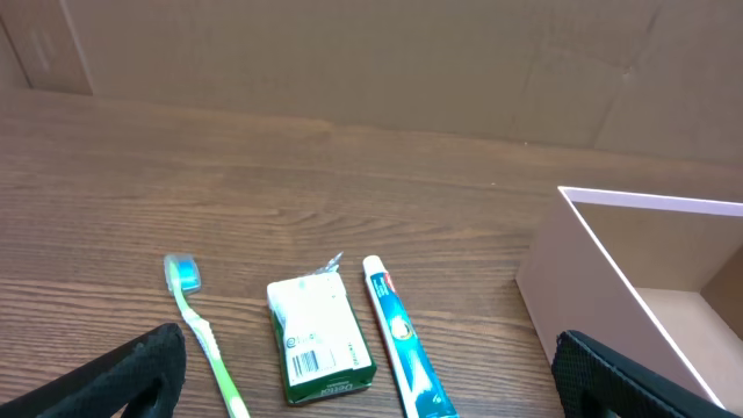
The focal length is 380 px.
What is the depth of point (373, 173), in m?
0.482
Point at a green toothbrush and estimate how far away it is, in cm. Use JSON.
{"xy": [203, 337], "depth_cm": 26.1}
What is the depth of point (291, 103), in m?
0.581
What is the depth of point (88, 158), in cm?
43.9
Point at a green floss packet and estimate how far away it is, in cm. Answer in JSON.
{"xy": [317, 339], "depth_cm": 24.3}
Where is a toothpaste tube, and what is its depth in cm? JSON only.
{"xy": [401, 337], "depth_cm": 26.6}
